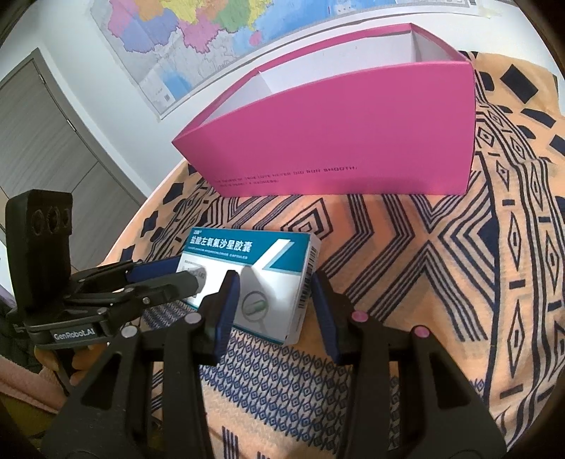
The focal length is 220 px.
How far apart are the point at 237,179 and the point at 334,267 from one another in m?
0.148

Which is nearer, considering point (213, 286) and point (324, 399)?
point (324, 399)

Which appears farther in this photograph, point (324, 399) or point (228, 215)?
point (228, 215)

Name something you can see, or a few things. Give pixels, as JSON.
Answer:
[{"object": "grey door", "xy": [42, 141]}]

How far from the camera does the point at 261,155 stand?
18.8cm

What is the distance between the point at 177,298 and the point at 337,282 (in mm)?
110

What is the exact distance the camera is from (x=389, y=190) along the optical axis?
160 millimetres

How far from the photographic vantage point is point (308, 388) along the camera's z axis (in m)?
0.098

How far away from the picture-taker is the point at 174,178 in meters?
0.462

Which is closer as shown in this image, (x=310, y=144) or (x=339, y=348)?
(x=339, y=348)

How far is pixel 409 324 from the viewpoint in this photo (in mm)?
95

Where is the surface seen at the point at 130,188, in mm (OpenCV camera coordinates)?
(-945, -222, 1198)

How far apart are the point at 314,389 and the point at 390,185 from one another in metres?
0.155

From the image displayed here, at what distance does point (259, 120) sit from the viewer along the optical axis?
15.4 centimetres

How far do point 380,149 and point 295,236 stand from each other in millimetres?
85

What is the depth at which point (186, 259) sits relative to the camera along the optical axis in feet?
0.560

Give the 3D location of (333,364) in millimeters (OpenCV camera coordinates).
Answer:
(34, 82, 102)

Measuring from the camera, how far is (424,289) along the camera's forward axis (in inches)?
4.04
